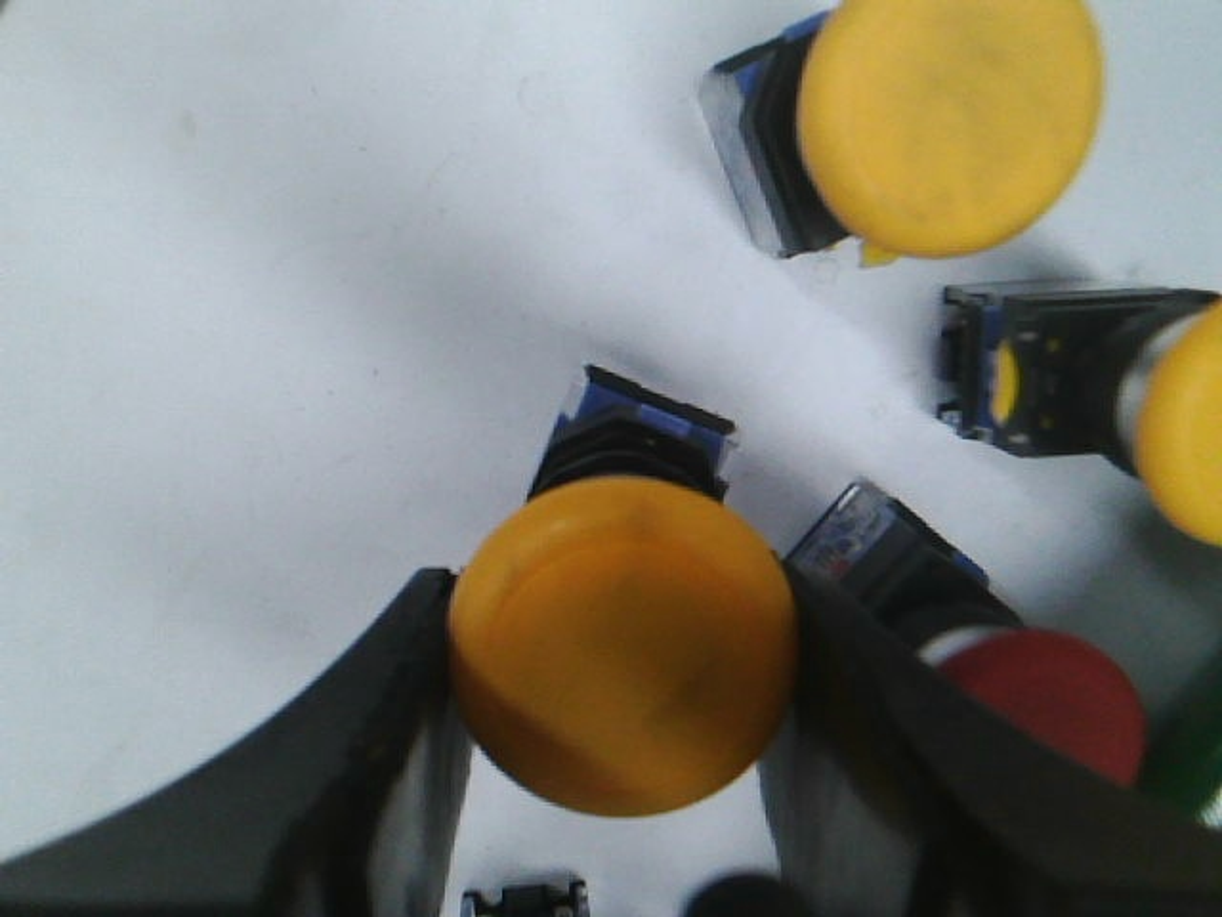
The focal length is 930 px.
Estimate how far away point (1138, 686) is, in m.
0.221
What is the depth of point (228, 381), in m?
0.186
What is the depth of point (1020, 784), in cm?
7.1
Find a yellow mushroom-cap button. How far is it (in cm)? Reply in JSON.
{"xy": [625, 625], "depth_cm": 10.1}
